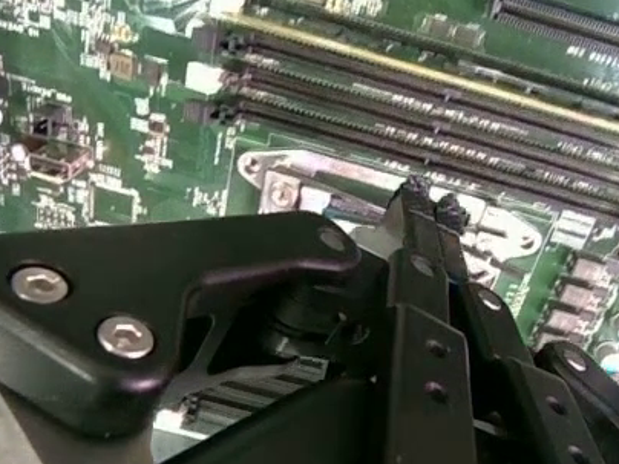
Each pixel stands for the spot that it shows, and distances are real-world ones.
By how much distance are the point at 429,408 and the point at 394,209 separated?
0.079 m

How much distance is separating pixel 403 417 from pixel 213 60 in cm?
13.2

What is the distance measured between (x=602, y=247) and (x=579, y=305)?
0.021 meters

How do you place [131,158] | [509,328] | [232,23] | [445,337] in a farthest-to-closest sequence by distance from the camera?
[131,158], [232,23], [509,328], [445,337]

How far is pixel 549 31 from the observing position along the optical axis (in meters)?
0.160

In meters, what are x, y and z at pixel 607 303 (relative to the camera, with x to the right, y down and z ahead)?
(0.104, 0.025, 0.202)

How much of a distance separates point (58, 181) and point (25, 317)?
144 millimetres

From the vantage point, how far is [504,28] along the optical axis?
170 mm

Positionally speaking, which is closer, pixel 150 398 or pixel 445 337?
pixel 150 398

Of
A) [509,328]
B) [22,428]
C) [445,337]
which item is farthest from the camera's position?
[509,328]

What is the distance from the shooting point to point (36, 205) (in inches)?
8.86

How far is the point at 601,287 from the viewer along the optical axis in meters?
0.199

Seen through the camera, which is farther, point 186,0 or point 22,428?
point 186,0

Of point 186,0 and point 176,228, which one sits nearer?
point 176,228

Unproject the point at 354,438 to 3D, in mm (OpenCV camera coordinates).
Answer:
(6, 27, 77)

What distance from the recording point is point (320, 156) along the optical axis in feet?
0.643

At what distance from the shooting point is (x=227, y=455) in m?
0.067

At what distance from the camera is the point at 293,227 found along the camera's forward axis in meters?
0.111

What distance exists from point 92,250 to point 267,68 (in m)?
0.113

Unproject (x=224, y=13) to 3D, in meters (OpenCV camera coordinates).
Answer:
(-0.021, -0.056, 0.162)

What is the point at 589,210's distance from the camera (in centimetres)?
18.4

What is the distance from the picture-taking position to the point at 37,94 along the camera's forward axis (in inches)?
8.11

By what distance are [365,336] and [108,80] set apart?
0.449 ft
